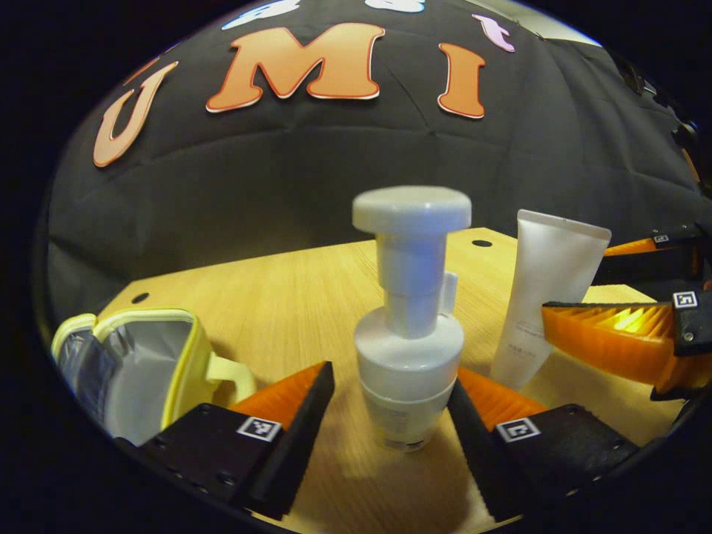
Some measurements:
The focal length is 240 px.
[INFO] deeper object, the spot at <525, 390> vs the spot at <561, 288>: spot at <525, 390>
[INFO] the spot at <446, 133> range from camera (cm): 48
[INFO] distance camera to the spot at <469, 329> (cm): 26
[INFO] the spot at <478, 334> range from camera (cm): 24
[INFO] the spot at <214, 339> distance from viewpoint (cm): 28
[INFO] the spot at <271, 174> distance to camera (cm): 45
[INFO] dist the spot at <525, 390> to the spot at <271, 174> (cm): 58
